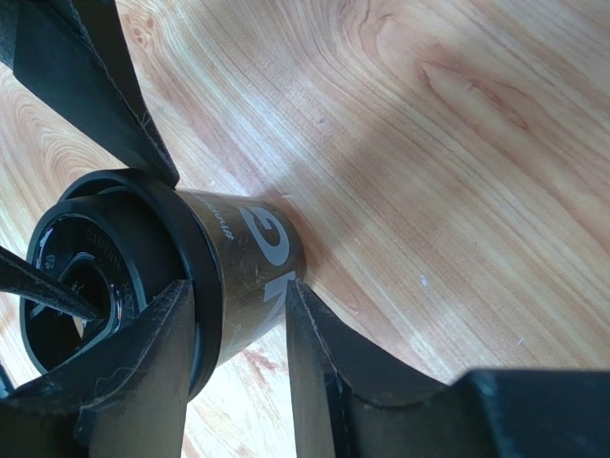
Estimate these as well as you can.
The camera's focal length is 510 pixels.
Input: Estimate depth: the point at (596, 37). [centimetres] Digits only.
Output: 18.9
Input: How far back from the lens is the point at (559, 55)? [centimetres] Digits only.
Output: 19.4
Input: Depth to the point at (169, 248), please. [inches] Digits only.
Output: 6.0
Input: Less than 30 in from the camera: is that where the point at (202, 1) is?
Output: Yep.
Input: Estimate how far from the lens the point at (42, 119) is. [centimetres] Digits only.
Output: 32.6
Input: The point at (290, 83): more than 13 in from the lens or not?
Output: Nope.
